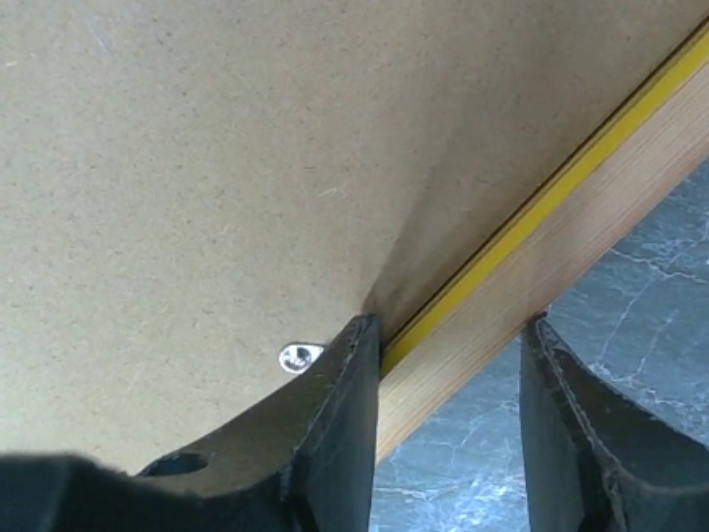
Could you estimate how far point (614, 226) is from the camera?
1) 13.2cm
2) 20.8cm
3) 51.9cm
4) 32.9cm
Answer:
1
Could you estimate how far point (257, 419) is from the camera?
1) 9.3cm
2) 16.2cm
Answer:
1
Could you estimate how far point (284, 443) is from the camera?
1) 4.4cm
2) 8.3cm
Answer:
2
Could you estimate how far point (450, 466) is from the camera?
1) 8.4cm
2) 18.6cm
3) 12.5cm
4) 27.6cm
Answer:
2
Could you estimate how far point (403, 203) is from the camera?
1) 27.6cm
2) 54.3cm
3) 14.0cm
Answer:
3
